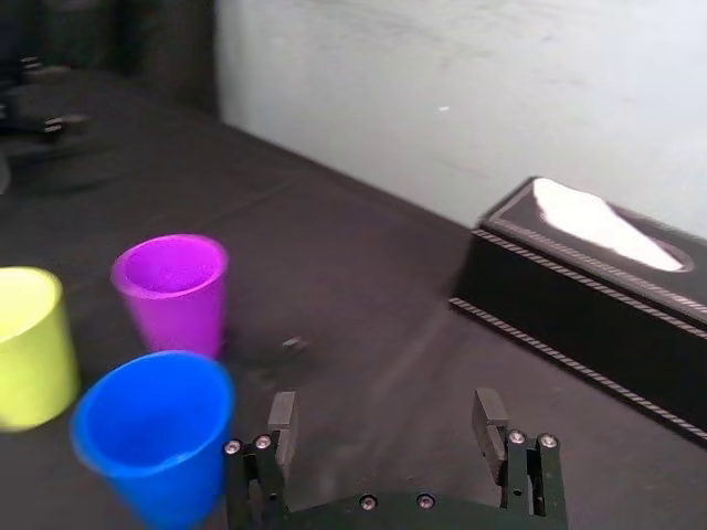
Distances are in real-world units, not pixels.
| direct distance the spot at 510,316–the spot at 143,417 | 27.9 cm |
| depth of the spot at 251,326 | 35.3 cm |
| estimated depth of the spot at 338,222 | 49.7 cm |
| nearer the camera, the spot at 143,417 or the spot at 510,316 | The spot at 143,417 |
